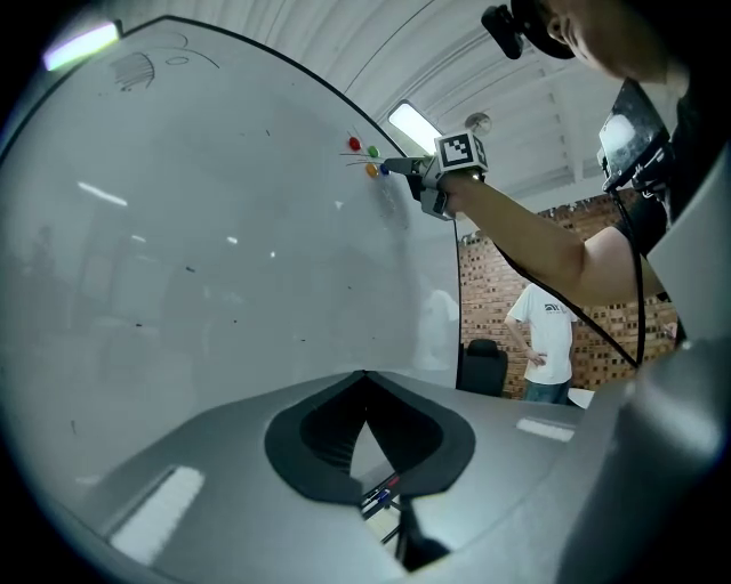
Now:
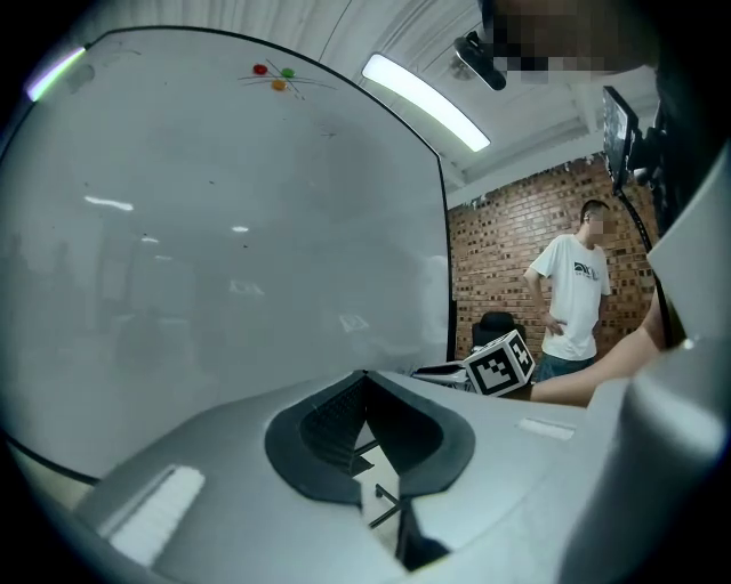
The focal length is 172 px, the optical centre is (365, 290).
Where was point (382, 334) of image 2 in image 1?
[427, 377]
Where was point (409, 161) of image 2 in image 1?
[441, 236]
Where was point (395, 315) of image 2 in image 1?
[434, 362]
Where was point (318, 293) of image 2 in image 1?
[404, 359]
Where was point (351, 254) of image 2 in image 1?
[418, 328]
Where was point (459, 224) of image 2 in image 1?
hidden
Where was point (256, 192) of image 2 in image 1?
[376, 292]
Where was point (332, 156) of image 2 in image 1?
[408, 250]
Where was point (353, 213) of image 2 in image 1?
[419, 297]
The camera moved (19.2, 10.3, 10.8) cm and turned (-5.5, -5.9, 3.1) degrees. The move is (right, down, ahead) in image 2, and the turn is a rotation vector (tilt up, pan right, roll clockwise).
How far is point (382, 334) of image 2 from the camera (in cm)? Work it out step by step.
Match in image 1: (427, 377)
Lens distortion: too large to triangulate
Depth by eye: about 31.2 cm
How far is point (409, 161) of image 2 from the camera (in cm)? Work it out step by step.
Match in image 1: (441, 236)
Lens distortion: too large to triangulate
Depth by eye: about 41.2 cm
